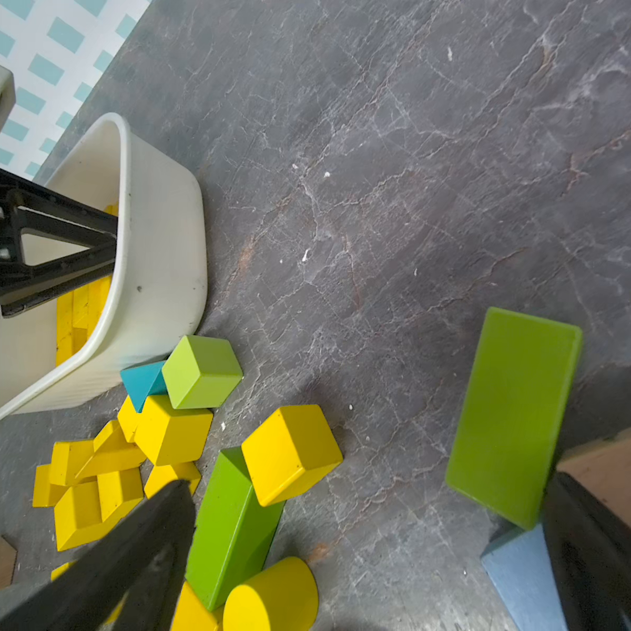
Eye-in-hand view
If the gripper was sweeping rightward in the camera view to line up with the green bar and stopped now, which describes its error, overshot or stopped short?
Overshot
With the picture turned half a revolution, where would the gripper lie relative to the green bar, right or left?
Left
